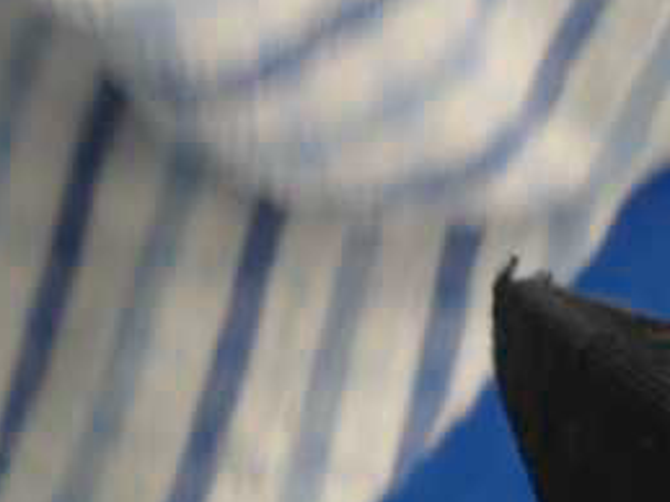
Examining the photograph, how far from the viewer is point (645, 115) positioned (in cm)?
25.0

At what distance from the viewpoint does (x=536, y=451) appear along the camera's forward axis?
0.153m

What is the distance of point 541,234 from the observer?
0.250m

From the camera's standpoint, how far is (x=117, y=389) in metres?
0.241

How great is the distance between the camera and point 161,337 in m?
0.243

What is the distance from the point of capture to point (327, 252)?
0.249 m

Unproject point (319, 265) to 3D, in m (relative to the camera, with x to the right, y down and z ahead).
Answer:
(-0.002, 0.002, 0.248)

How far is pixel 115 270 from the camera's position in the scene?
24.5cm

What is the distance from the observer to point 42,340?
0.795 ft

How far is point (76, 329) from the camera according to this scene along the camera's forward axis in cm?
24.3
